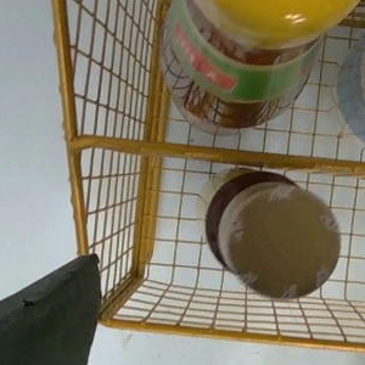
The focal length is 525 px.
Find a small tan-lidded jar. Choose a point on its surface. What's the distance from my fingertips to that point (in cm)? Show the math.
Where the fingertips would meet: pixel (247, 269), depth ≈ 14.9 cm
Small tan-lidded jar: pixel (277, 238), depth ≈ 12.5 cm
Forward = object depth − fingertip depth = 12.5 − 14.9 = -2.4 cm
Right of the fingertips ≈ 0.8 cm
Down from the fingertips ≈ -1.0 cm
Straight-line distance = √(forward² + right² + down²) = √((-2.4)² + 0.8² + (-1.0)²) = 2.7 cm
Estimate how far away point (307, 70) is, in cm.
14.2
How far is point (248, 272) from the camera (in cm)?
12.5
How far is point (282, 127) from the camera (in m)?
0.31
